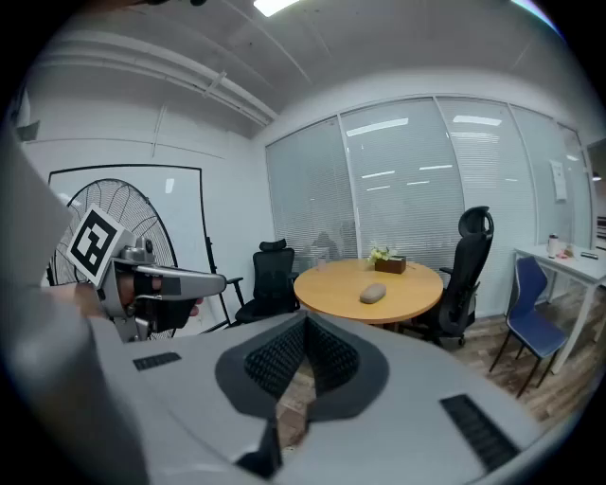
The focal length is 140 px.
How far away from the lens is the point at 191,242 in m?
0.982

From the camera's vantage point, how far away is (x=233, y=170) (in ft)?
5.302

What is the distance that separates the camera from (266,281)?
5.030 feet

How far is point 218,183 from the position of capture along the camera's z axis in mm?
1459

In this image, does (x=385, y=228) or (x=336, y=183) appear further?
(x=336, y=183)

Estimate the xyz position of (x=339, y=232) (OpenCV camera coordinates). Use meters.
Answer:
(0.368, -0.102, 1.515)

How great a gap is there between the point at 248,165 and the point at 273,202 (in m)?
0.666

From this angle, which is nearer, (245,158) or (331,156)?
(331,156)

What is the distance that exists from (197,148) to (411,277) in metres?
2.345

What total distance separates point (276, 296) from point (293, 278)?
50.0 centimetres

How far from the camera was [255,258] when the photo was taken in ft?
5.467

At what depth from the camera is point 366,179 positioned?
1289mm

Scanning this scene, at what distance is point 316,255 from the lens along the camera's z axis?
5.516ft

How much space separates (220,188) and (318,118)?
1.414 m

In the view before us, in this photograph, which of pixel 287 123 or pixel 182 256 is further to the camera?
pixel 287 123

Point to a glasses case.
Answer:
(373, 294)

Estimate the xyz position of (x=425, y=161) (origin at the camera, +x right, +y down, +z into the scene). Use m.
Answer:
(1.111, -0.745, 0.984)

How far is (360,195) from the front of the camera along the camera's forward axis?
1.348 metres
